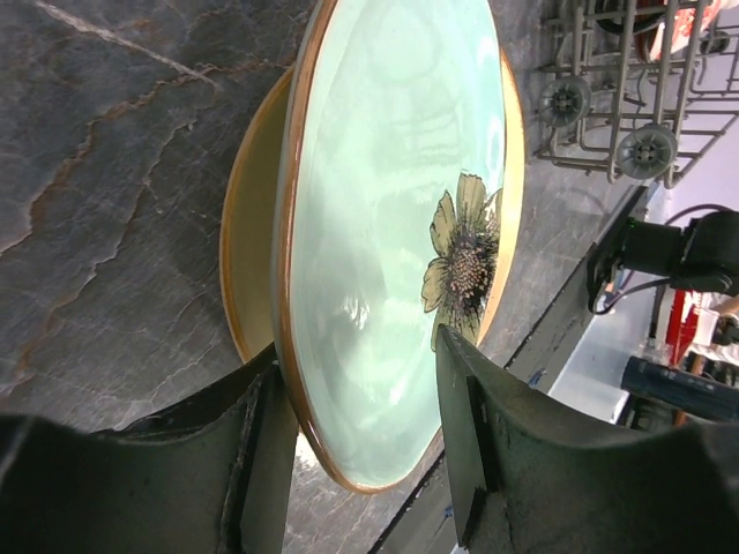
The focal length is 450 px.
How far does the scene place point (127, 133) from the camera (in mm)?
130

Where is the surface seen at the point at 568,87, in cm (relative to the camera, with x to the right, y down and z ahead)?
(12.0, -12.0, 28.0)

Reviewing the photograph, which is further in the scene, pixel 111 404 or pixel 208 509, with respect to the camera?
pixel 111 404

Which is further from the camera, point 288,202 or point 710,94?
point 710,94

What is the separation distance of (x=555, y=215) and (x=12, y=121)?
385mm

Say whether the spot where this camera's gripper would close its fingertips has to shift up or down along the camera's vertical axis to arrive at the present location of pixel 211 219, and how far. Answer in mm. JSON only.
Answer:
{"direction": "up", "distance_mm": 39}

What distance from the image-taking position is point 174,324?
15.6 cm

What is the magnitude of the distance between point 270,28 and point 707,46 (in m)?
0.648

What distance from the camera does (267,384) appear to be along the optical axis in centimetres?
9.6

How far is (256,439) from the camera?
86mm

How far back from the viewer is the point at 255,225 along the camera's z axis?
0.441 ft

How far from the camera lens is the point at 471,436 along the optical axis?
91 mm

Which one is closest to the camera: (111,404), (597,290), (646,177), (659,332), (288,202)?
(288,202)

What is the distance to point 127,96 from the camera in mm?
128

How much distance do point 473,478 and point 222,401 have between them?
52mm

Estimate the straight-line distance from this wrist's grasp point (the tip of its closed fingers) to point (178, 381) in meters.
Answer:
0.073

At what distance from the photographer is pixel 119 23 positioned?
0.122 metres

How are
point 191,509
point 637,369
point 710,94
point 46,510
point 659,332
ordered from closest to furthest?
point 46,510
point 191,509
point 710,94
point 637,369
point 659,332

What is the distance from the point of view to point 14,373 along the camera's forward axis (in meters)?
0.124

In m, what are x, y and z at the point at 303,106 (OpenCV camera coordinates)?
(-0.017, -0.040, 0.104)

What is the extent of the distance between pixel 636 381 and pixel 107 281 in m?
0.928

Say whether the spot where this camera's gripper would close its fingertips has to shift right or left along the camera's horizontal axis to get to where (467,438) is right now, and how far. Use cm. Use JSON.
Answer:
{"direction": "right", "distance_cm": 2.1}

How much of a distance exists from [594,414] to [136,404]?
0.762 metres

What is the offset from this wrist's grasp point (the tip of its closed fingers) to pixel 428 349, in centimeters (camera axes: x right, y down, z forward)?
(2.5, 1.3, 5.4)

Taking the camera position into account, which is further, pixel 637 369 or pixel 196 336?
pixel 637 369

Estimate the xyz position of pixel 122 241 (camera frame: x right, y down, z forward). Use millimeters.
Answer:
(-77, -11, 137)

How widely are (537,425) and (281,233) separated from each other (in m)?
0.068
